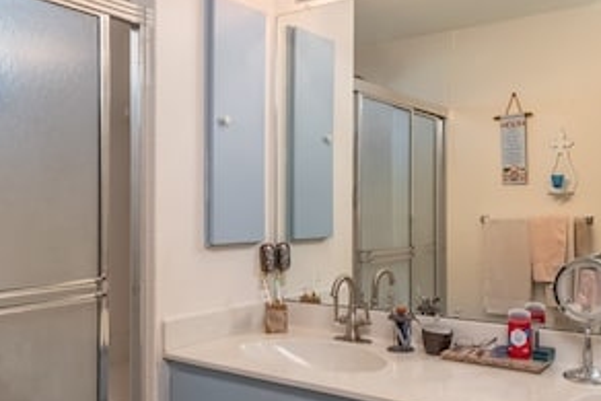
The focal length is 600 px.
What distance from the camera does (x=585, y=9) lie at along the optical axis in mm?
1767

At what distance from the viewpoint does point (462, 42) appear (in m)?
2.03

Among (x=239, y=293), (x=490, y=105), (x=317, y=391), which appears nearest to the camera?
(x=317, y=391)

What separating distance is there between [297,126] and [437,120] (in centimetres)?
59

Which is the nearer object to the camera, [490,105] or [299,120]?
[490,105]

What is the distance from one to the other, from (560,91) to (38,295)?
5.63ft

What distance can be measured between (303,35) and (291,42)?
6 centimetres

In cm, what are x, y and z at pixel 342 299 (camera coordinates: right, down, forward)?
(16, 37, 228)

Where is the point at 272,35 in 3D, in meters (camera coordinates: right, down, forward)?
(-0.11, -0.68, 2.47)

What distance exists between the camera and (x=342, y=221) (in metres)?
2.30

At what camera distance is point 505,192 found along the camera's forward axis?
6.30 feet

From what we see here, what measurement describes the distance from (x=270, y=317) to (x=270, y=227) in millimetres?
365

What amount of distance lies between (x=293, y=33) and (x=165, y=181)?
32.8 inches

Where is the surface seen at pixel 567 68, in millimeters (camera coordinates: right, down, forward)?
(826, -407, 1809)

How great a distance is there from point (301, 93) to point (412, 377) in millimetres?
1219

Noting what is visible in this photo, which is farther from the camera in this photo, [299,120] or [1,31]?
[299,120]

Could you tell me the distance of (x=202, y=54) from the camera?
2207mm

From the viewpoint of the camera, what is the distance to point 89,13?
195cm

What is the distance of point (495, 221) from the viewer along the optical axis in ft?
6.38

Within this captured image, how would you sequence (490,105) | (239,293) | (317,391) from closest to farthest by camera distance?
(317,391) → (490,105) → (239,293)

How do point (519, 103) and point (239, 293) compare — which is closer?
point (519, 103)

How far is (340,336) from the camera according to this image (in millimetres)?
2198

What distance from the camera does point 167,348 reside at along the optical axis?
2.04 meters
